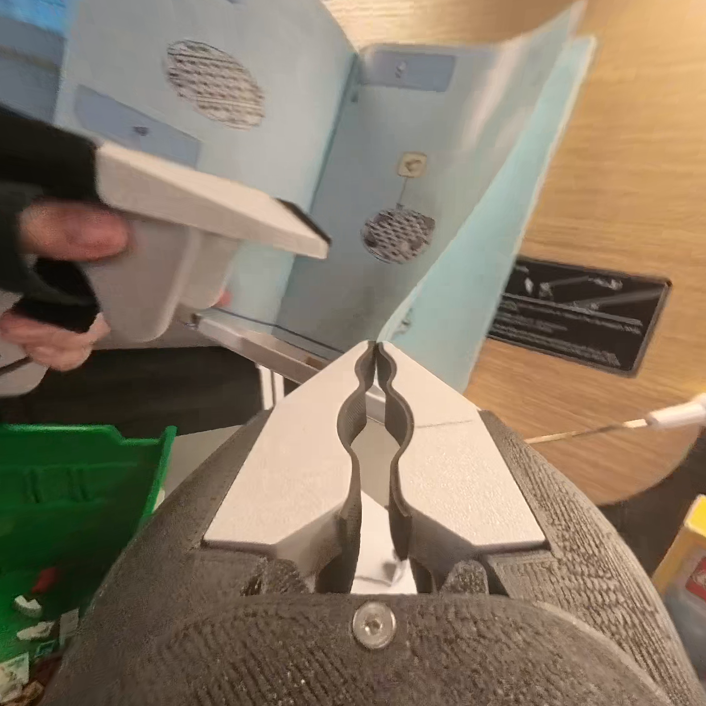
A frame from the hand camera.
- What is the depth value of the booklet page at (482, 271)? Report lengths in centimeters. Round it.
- Approx. 17 centimeters.
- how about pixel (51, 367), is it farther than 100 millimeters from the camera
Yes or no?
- Yes.
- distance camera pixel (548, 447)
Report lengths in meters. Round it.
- Approx. 0.14 meters.
